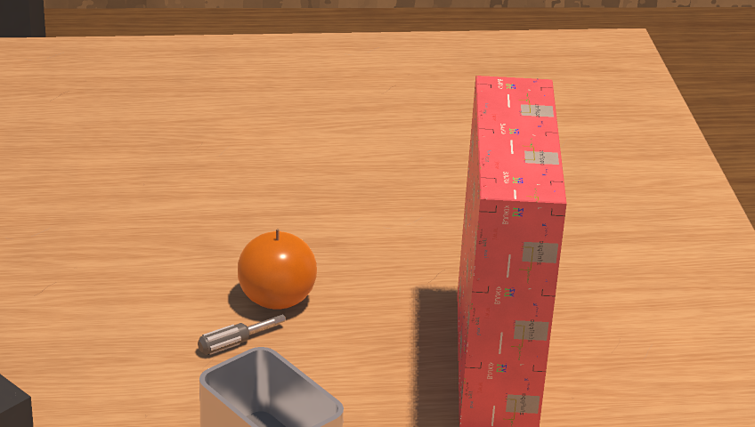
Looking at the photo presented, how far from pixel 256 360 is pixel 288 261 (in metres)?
0.13

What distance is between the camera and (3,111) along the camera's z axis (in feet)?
5.51

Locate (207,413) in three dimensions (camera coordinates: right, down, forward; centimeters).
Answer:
(-12.4, 14.5, 125.0)

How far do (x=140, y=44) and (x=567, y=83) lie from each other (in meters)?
0.45

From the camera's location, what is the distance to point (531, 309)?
1.24m

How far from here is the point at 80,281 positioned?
1.45 m

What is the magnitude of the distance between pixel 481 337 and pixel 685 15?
2877 mm

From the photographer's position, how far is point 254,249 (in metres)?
1.40

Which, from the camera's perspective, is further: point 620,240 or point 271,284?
point 620,240

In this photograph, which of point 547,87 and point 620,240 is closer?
point 547,87

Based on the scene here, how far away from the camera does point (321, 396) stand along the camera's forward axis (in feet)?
4.07

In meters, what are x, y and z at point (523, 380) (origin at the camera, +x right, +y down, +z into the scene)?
(0.109, 0.124, 1.276)

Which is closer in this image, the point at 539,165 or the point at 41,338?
the point at 539,165

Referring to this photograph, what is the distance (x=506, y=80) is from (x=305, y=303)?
10.22 inches

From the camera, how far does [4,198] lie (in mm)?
1549

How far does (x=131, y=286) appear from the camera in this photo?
1.45 metres

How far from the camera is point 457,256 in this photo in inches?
59.16
